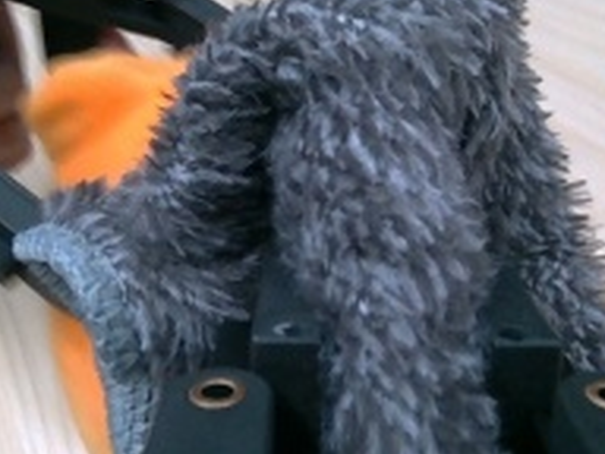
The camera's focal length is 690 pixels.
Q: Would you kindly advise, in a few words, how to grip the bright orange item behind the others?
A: Gently pinch a loose fold
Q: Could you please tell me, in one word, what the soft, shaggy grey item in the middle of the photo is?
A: Cloth
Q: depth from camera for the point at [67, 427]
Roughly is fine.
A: The range from the camera to the point at [67, 427] is 22cm.
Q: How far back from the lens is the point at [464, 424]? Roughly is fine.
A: Seen from the camera, the point at [464, 424] lies at a depth of 7cm.
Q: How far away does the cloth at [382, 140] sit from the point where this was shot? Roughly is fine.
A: Seen from the camera, the cloth at [382, 140] lies at a depth of 8cm.
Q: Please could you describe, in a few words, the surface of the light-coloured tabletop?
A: Pale wood grain
